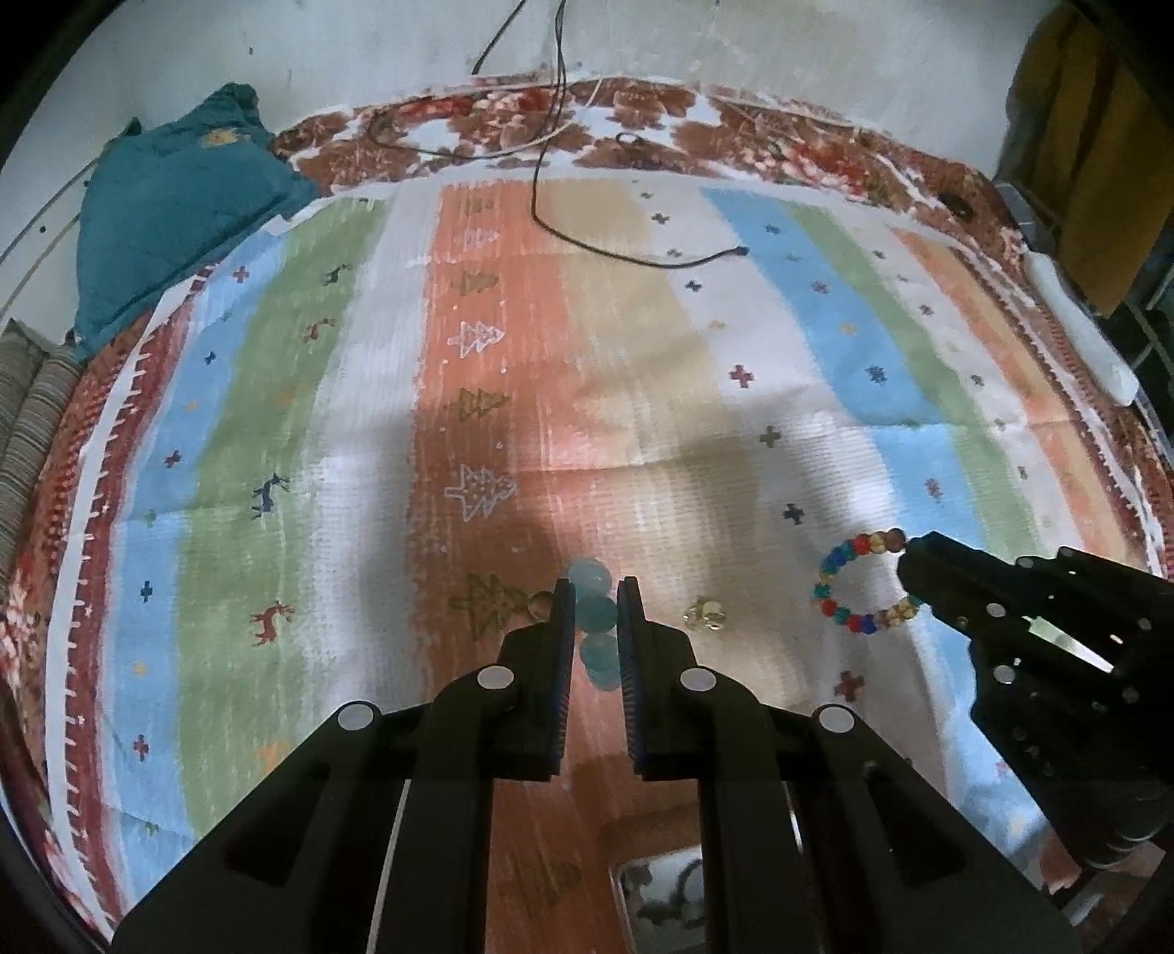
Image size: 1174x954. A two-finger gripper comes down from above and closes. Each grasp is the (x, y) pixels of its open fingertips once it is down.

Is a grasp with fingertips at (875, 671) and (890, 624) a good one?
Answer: No

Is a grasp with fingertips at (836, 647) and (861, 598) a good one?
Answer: Yes

